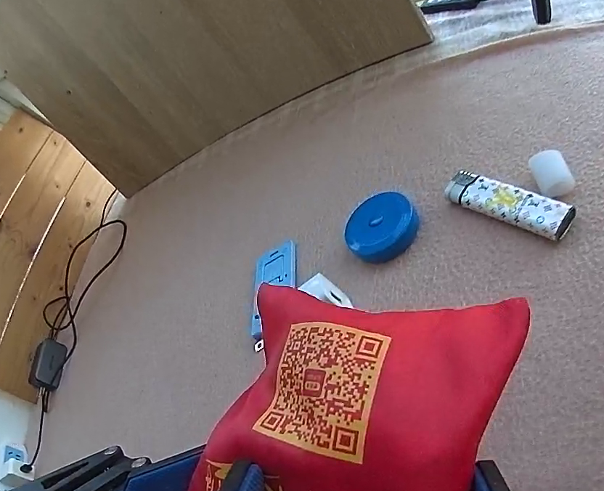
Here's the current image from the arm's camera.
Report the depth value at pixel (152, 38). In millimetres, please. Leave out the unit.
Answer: 497
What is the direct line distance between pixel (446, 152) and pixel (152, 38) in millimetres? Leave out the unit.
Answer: 398
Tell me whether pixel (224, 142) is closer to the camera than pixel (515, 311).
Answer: Nope.
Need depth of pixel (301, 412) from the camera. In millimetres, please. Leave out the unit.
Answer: 110
